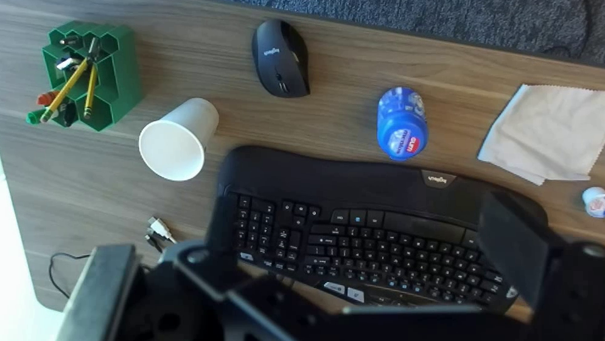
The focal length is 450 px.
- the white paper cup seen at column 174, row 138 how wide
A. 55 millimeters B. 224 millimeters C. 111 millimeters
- C
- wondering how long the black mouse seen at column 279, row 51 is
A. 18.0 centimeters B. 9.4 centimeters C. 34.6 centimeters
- B
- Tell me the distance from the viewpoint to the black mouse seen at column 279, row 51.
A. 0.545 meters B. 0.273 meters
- A
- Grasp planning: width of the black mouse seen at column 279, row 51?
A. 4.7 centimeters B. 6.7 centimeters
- B
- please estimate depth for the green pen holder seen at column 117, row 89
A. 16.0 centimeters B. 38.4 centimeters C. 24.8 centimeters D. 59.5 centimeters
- D
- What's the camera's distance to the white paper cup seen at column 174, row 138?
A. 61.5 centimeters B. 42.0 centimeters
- A
